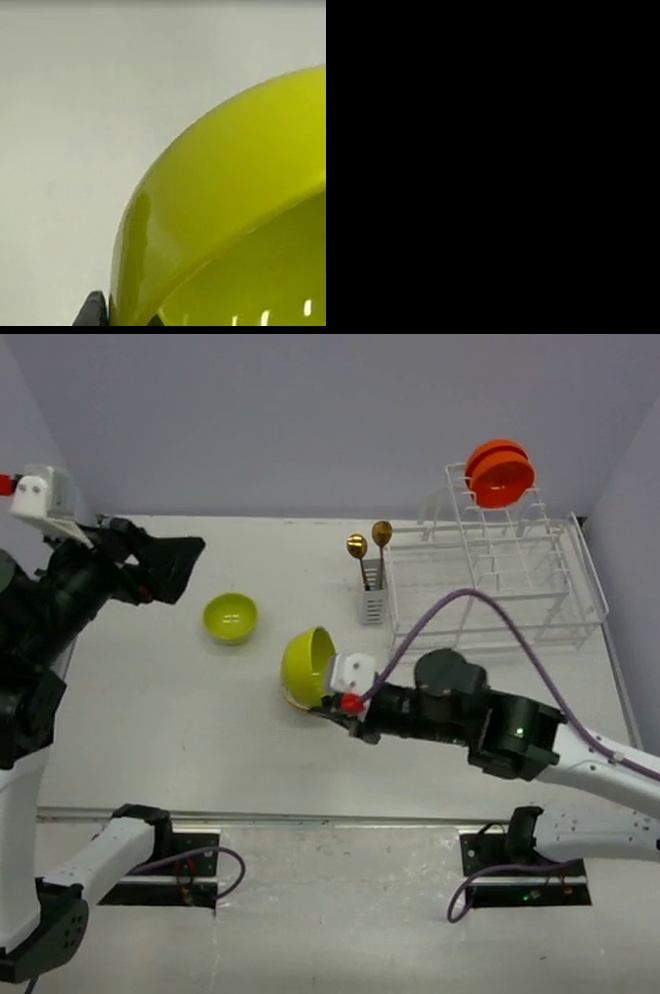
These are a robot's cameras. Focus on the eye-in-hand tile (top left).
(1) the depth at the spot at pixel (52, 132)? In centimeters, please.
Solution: 57.6 centimeters
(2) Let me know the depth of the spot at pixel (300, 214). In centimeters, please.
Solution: 16.8 centimeters
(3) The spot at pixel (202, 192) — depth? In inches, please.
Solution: 4.1 inches
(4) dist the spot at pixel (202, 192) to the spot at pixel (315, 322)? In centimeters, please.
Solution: 9.4 centimeters
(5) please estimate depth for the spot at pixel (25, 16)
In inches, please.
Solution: 25.9 inches
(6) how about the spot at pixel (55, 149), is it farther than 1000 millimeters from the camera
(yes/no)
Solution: No
